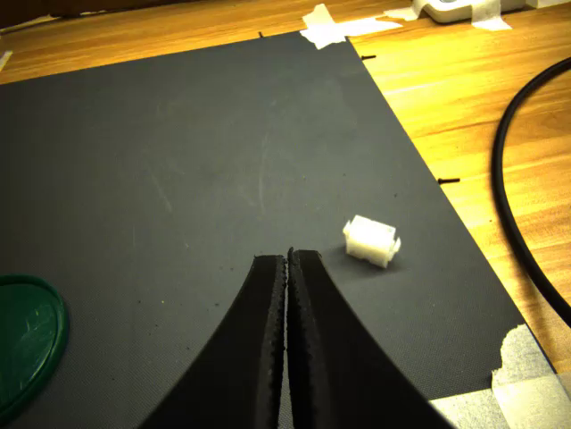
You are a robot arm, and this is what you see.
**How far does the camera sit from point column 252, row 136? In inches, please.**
I'd say 13.7 in.

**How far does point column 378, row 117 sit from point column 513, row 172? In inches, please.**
Best guess: 3.5 in.

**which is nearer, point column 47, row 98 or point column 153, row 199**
It looks like point column 153, row 199 is nearer.

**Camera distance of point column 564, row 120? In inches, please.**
Point column 564, row 120 sits about 12.9 in away.

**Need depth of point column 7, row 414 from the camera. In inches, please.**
Looks like 9.2 in.

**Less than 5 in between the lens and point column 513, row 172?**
No

